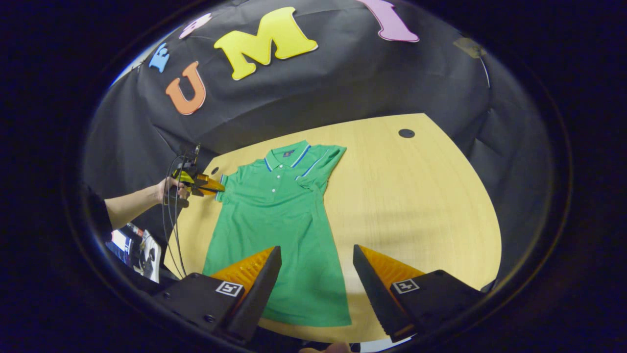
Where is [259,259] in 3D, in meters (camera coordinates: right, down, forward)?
(-0.047, 0.076, 0.113)

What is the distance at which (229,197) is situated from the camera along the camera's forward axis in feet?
1.56

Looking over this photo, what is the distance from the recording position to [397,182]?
0.32 metres

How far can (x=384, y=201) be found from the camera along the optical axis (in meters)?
0.30

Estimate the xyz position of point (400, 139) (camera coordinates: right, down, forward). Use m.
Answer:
(0.261, -0.139, 0.409)

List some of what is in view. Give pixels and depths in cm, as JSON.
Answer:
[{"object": "shirt", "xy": [279, 230], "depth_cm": 32.6}, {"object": "yellow table", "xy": [416, 206], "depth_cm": 26.3}]

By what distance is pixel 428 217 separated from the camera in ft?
0.77

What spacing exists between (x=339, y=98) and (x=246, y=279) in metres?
0.59

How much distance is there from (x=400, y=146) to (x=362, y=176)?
16.6 cm

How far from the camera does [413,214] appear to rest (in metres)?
0.25

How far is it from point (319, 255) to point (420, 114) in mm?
641

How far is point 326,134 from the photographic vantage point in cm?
55.1

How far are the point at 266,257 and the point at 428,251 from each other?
0.26m

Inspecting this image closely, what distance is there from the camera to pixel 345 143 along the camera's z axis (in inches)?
18.92

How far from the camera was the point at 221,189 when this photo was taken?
0.50 metres

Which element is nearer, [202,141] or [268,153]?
[268,153]

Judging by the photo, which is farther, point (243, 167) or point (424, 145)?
point (243, 167)

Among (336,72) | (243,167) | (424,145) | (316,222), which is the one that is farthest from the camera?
(243,167)
